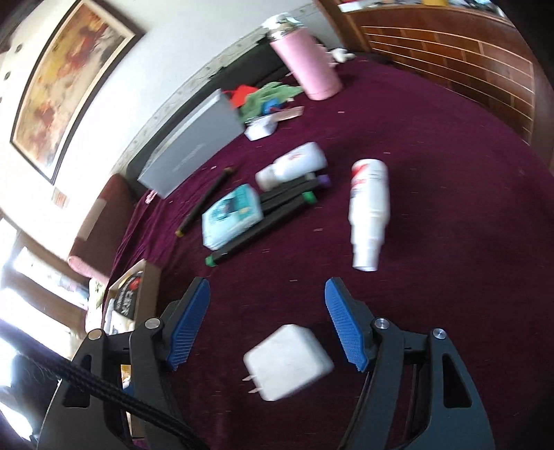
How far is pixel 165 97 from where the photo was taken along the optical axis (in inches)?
50.74

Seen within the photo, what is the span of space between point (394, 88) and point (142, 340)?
38.4 cm

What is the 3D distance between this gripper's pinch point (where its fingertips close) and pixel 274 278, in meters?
0.068

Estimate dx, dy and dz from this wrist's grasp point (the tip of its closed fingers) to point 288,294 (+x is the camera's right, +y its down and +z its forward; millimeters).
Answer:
(18, 22, 49)

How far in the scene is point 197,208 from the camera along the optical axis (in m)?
0.345

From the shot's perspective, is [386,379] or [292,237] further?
[292,237]

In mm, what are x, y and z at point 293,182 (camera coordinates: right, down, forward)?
(29, -49, 231)

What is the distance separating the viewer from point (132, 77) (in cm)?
107.7

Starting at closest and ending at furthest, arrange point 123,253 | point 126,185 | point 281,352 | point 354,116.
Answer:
point 281,352 → point 354,116 → point 123,253 → point 126,185

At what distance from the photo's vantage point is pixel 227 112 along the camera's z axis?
0.398 metres

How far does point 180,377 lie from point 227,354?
84 millimetres

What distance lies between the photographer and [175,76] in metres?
1.187

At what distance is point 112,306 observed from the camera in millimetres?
337

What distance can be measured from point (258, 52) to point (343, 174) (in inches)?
54.78

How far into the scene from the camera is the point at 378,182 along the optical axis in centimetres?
14.8

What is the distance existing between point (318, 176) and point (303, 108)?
0.213m

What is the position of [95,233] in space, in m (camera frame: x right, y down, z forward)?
(-1.219, 0.047, 1.152)

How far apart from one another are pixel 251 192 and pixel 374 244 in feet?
0.490

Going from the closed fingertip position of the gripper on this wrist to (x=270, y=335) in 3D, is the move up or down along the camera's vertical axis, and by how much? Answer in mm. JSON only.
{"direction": "down", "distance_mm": 55}

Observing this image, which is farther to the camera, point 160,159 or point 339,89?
point 160,159

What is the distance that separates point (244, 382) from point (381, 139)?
0.935ft

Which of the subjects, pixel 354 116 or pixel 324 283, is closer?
pixel 324 283

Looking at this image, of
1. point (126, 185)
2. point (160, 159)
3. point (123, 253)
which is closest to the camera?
point (160, 159)

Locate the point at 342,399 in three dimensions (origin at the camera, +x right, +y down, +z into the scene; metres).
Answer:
(0.052, 0.118, 0.104)

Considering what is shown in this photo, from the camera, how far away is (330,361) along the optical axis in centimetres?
11.4

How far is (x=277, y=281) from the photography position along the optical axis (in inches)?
7.54

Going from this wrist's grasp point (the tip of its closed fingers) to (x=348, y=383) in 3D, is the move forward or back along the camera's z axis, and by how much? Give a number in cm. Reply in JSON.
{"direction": "back", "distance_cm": 2.1}
